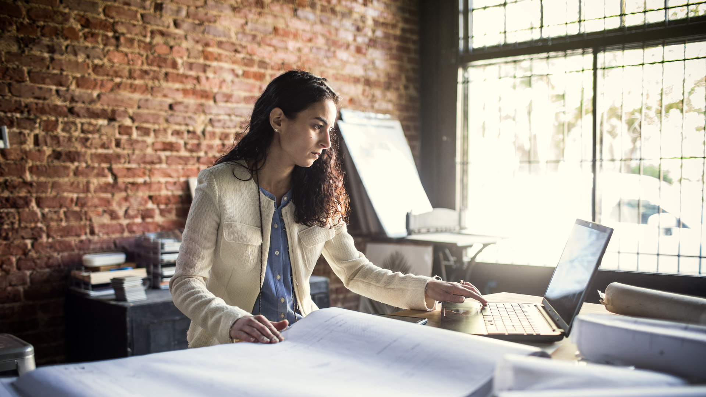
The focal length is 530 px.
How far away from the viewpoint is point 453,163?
470 centimetres

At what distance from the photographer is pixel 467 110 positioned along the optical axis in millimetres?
4656

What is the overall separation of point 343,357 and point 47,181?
2356 millimetres

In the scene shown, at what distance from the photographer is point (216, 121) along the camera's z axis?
3387 mm

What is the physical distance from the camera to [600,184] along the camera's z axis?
157 inches

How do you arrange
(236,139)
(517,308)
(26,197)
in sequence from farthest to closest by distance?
(26,197)
(236,139)
(517,308)

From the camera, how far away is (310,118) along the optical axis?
5.69 feet

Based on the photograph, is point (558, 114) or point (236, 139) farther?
point (558, 114)

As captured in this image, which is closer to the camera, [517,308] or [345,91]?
[517,308]

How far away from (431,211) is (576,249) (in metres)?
2.36

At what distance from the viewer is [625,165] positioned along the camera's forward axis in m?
3.89

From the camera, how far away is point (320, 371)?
2.78 ft

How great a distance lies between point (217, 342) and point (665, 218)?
11.1ft

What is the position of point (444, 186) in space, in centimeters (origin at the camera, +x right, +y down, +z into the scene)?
(83, -11, 475)

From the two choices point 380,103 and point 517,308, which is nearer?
point 517,308

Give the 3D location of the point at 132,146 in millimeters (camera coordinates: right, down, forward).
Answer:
(-1245, -296, 2975)

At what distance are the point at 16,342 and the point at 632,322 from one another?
2021mm

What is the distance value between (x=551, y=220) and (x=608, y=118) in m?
0.89

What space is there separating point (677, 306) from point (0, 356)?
81.2 inches

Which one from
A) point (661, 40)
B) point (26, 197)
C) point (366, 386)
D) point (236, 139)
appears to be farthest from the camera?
point (661, 40)

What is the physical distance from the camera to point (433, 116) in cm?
479

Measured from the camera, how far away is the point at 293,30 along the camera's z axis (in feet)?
12.7

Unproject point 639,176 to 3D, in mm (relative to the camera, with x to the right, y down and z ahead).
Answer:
(2085, -162, 3830)
